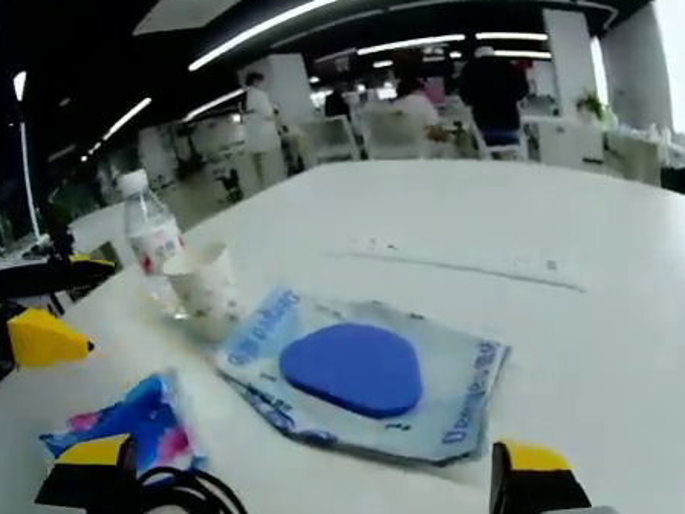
Operator: Tell me how far it is between the spot at (392,296) and the spot at (418,404). Use meters.
Robot: 0.137
Operator: Tell me how far it is between the spot at (476,243) and the spot at (428,445). Use meters.
Robot: 0.282
Operator: Tell me how far it is between the spot at (43,412) and the spot at (564,326). Use meters.
Robot: 0.533
Operator: Work out how far the spot at (428,445) is from the camera's viewpoint. Use meters.
Robot: 0.150
Operator: What distance separates the spot at (549,395) from the camera in meters?
Robot: 0.170
Operator: quick check: the spot at (392,296) or the spot at (476,243) closer to cam?
Robot: spot at (392,296)
Operator: When you look at this photo, can you tell me which of the two, the spot at (418,404) or the spot at (564,326), is positioned farther away from the camera that took it?
Robot: spot at (564,326)
Operator: i need the depth for the spot at (43,412)
Use meters.
Robot: 0.210
